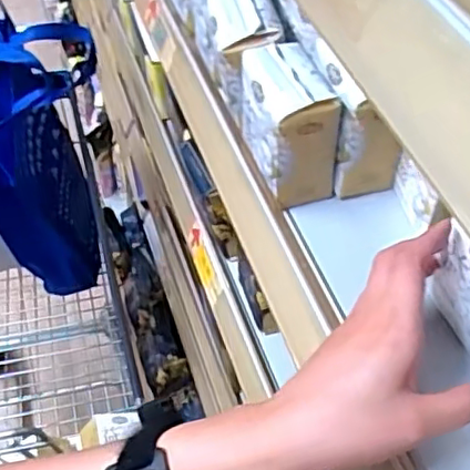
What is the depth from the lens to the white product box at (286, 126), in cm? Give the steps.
Edge pixels: (287, 43), (301, 205)
Actual size parallel to the image plane ≈ 11.7 cm
Apparent size = √((301 - 287)² + (205 - 43)²) = 163 px
Focal length ≈ 670 px
Depth = focal length × actual size / apparent size = 670 × 11.7 / 163 = 48.1 cm
